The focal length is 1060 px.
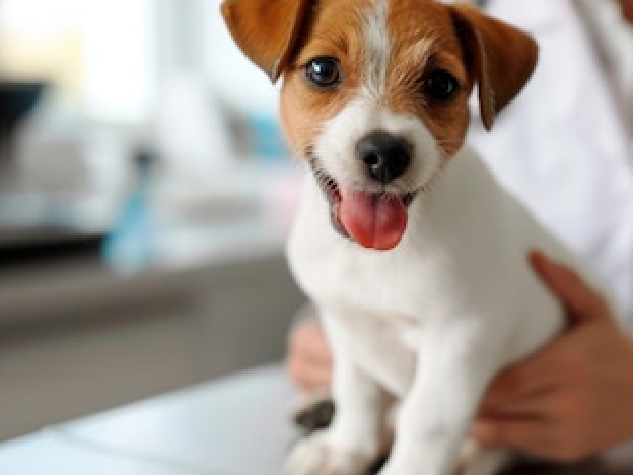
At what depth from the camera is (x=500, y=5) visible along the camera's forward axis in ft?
3.29

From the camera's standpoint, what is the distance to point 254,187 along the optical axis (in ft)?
7.14

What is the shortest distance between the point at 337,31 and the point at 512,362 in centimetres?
25

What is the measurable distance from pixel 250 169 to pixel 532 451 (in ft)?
5.50

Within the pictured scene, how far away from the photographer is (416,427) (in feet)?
1.92

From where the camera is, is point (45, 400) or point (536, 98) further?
point (45, 400)

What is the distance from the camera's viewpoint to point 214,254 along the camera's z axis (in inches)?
64.0

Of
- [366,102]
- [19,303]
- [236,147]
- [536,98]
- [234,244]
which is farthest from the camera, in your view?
[236,147]

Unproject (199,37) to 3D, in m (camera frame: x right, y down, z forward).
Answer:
(-0.29, -0.49, 2.60)

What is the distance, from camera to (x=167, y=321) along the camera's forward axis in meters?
1.60

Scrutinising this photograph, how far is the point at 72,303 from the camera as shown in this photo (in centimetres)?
143

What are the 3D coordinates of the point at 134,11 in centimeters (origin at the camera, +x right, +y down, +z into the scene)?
(-44, -55, 256)

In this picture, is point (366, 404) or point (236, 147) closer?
point (366, 404)

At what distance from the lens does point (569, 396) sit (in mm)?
659

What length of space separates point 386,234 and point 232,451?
0.30 metres

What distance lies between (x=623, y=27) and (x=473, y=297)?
511 mm

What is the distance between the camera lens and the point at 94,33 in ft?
8.20

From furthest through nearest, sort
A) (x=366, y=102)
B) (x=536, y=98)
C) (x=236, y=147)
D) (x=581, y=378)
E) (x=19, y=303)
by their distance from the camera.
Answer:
(x=236, y=147) > (x=19, y=303) > (x=536, y=98) > (x=581, y=378) > (x=366, y=102)

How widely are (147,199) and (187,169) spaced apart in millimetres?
302

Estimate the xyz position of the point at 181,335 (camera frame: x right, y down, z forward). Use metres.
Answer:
(-0.21, 0.15, 1.63)

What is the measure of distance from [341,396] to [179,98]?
181 centimetres

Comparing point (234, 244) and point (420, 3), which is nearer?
point (420, 3)

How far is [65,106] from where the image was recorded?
2.44 metres
